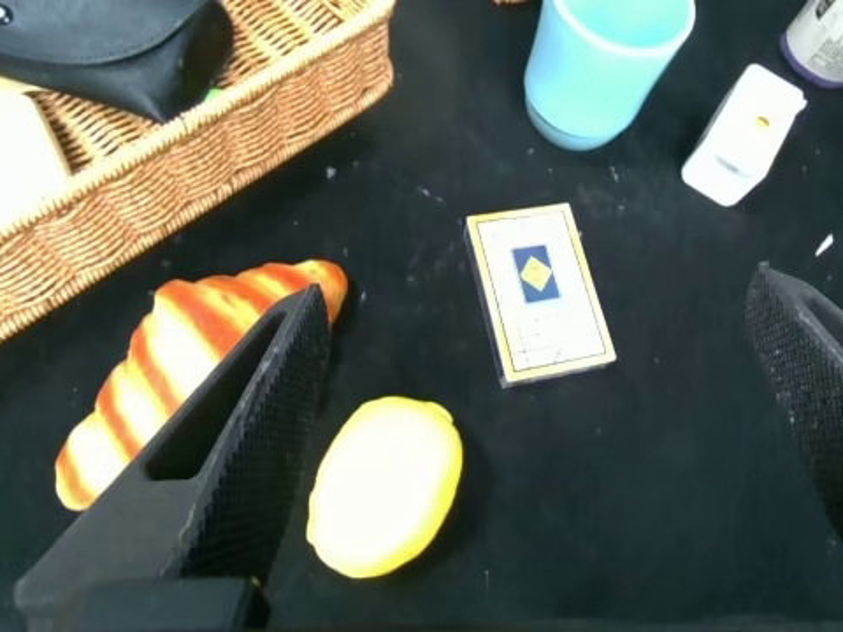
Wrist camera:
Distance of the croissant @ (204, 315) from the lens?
25 centimetres
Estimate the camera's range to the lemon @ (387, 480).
23 centimetres
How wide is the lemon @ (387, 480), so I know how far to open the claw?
5 centimetres
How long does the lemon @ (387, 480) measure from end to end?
8 centimetres
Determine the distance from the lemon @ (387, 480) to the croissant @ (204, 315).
11 centimetres
